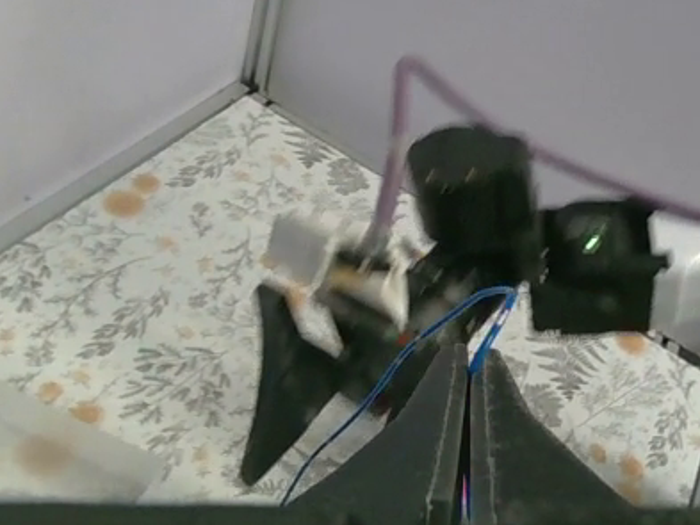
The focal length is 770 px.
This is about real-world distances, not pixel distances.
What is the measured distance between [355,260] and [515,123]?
1.949 feet

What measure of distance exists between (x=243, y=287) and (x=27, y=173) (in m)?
0.233

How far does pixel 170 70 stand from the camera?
3.028 feet

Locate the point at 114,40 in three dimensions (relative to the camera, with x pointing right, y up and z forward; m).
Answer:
(-0.229, 0.222, 0.811)

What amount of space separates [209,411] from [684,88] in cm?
58.9

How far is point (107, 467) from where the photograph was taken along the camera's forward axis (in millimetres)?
669

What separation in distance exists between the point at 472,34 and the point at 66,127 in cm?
44.9

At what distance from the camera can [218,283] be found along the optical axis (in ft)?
2.689

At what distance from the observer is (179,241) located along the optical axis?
2.782 ft

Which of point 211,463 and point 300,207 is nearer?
point 211,463

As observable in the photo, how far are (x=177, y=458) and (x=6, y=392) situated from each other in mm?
151

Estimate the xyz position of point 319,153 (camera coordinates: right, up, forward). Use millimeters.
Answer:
(-34, 138, 995)

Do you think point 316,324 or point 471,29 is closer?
point 316,324

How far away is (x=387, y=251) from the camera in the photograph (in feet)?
1.307

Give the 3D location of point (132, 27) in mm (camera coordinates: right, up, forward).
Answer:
(-215, 238, 820)

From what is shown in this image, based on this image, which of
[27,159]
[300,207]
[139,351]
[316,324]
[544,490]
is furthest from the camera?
[300,207]

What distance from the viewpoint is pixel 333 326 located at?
0.450m

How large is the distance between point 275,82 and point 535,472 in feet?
3.448

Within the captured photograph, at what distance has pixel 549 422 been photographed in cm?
79.1

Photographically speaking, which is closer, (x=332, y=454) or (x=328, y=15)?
(x=332, y=454)

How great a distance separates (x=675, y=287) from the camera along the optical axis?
0.424 metres

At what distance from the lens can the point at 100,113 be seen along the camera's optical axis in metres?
0.860

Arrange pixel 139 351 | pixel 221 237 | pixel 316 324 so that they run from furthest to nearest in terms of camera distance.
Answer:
1. pixel 221 237
2. pixel 139 351
3. pixel 316 324
